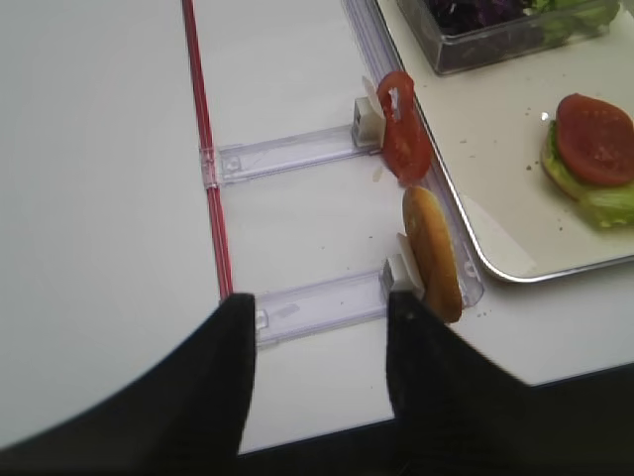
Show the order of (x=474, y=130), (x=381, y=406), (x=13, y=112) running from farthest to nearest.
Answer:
(x=13, y=112), (x=474, y=130), (x=381, y=406)

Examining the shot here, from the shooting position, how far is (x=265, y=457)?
12.19 inches

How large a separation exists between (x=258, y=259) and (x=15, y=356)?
183mm

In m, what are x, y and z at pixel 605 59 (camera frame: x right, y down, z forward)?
(0.262, -0.141, 0.446)

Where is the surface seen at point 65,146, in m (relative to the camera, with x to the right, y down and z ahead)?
(-0.223, -0.061, 0.433)

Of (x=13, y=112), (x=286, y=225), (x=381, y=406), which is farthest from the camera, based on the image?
(x=13, y=112)

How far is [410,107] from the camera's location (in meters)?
0.377

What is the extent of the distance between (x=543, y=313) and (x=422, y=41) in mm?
267

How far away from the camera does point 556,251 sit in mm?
363

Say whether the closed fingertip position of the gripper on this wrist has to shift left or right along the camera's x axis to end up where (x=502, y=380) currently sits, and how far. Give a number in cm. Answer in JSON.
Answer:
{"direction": "right", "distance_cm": 2.8}

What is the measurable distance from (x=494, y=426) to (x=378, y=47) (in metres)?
0.451

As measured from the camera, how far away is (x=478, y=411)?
6.7cm

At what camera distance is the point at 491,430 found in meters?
0.061

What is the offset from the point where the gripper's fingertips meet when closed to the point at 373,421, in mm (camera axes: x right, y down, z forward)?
(35, 106, 195)

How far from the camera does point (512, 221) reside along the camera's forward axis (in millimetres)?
376

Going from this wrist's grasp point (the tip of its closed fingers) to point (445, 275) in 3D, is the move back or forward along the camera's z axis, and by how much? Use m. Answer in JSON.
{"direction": "forward", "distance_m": 0.156}

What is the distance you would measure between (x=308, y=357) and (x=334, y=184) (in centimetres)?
14.0

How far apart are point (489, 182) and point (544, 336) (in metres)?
0.125

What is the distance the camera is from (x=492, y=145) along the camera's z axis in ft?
1.345

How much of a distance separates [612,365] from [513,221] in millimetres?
117

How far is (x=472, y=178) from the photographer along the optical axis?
1.298 feet

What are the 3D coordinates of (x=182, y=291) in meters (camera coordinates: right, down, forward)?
(-0.101, 0.057, 0.364)

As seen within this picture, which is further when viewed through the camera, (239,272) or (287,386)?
(239,272)

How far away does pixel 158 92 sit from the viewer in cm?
45.7

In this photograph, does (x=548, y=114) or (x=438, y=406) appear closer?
(x=438, y=406)

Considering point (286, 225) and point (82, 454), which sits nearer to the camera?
point (82, 454)

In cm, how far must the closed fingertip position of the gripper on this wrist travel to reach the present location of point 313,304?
23.6
